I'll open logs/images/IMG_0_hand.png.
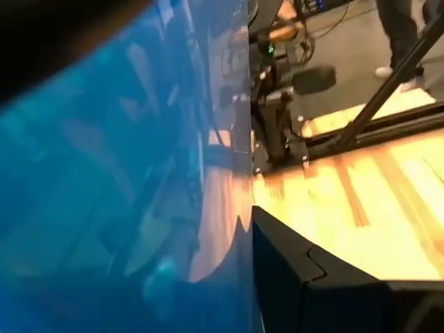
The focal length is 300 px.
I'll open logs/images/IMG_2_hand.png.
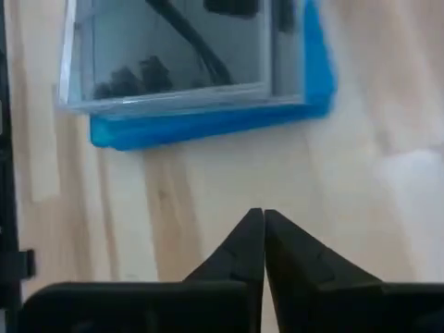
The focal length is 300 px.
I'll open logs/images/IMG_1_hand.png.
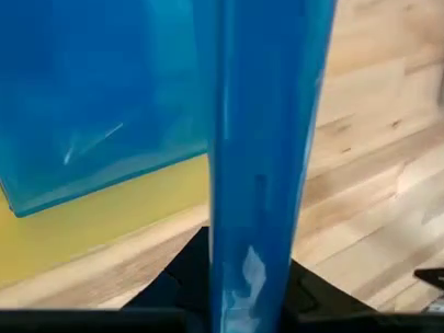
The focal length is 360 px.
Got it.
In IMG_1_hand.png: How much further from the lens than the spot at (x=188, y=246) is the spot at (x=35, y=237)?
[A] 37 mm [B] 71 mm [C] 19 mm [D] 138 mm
D

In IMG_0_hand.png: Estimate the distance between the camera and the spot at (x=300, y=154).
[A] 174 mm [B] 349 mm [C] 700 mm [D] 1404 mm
C

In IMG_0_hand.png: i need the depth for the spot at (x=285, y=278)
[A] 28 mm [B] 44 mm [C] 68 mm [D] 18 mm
C

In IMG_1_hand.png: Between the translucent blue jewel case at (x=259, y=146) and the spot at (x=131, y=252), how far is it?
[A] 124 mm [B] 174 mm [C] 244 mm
C

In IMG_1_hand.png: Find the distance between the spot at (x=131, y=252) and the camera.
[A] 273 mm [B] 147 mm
A

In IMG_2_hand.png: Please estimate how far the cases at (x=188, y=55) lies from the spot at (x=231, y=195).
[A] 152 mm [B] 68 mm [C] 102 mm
C

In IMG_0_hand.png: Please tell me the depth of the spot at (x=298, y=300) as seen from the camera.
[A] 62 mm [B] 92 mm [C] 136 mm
A

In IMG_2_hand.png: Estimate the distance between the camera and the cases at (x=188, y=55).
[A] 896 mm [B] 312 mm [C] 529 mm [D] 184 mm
D

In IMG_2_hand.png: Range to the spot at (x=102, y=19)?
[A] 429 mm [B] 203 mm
B

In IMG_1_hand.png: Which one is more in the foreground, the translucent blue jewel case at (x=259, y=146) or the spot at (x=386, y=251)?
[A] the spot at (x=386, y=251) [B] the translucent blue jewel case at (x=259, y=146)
B

